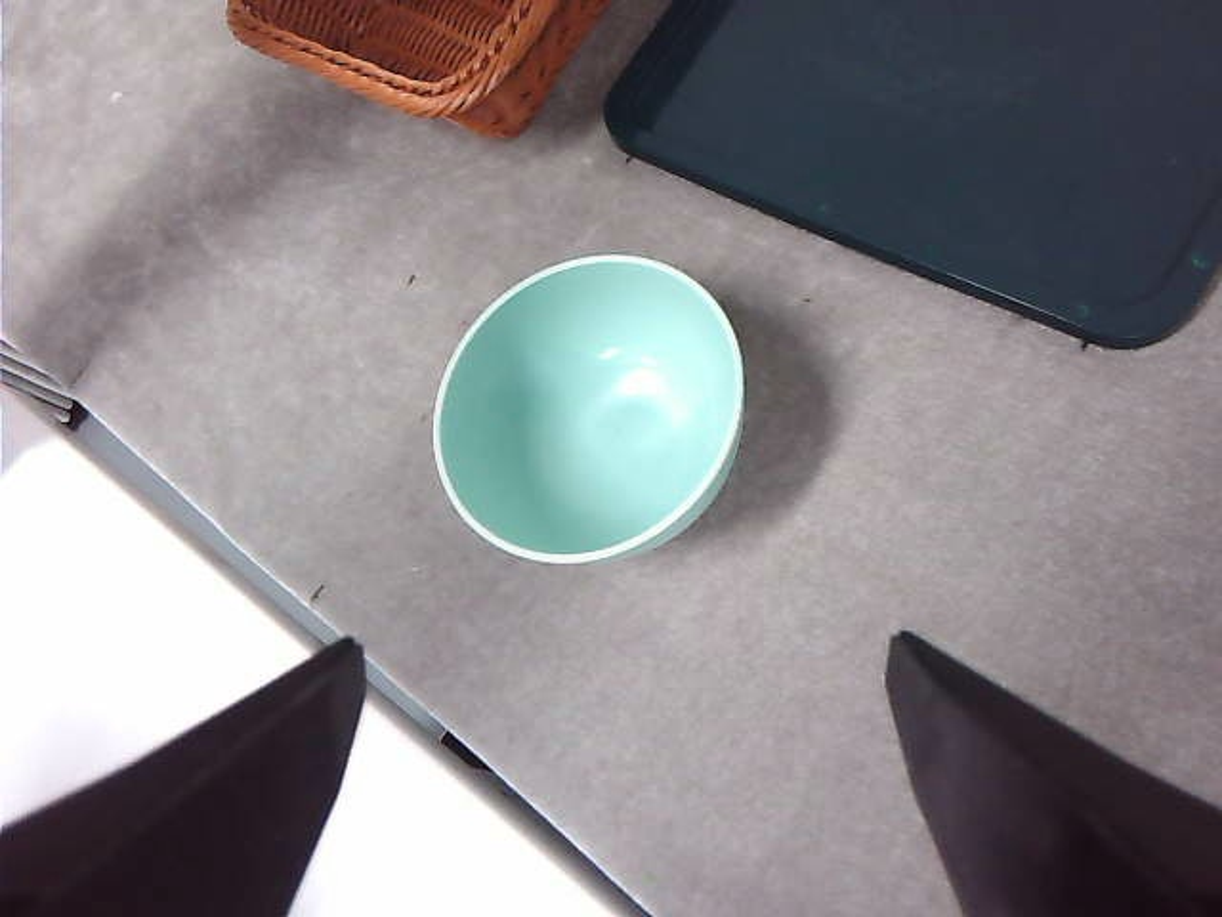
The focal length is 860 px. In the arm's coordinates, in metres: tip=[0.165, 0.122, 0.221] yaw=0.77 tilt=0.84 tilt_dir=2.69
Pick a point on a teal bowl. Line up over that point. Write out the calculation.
Teal bowl: pixel (587, 419)
Where the gripper would land: (833, 762)
Gap right in the picture ≈ -0.089 m
Gap up in the picture ≈ 0.138 m
Picture right, in the arm's axes = (cos(yaw), sin(yaw)) = (cos(0.77), sin(0.77)) = (0.718, 0.696)
Picture up, in the arm's axes = (-sin(yaw), cos(yaw)) = (-0.696, 0.718)
Move = gap right * picture right + gap up * picture up = -0.089 * (0.718, 0.696) + 0.138 * (-0.696, 0.718) = (-0.160, 0.037) m
Goal = tip + move = (0.165, 0.122) + (-0.160, 0.037) = (0.005, 0.159) m
Distance to move = sqrt((-0.160)^2 + 0.037^2) = 0.164 m
Lined up to begin with (within 0.02 m)? 0.164 >= 0.02, so no
